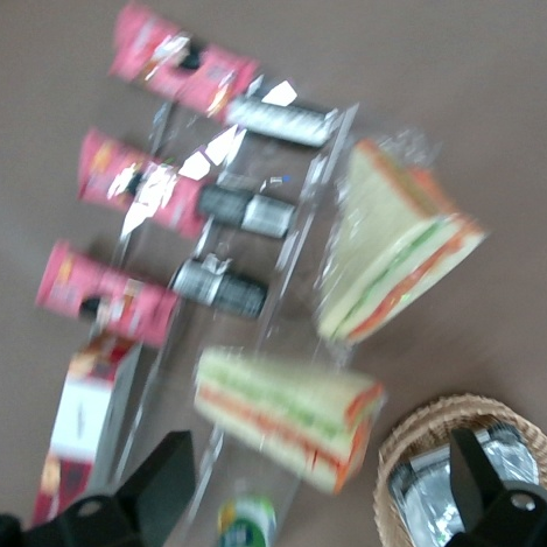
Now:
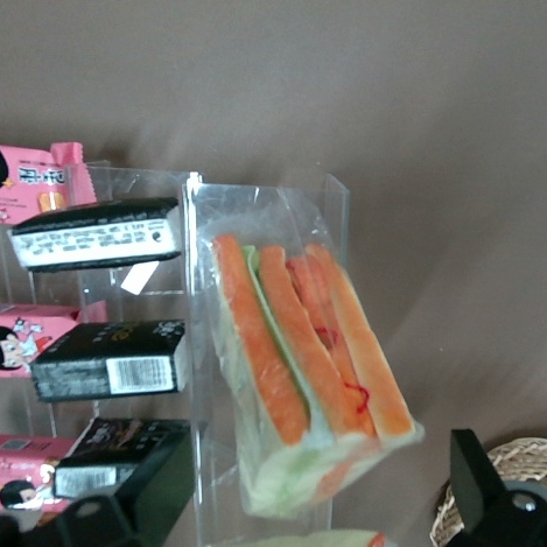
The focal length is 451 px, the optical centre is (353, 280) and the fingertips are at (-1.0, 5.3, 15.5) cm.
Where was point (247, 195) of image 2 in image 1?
[376, 120]
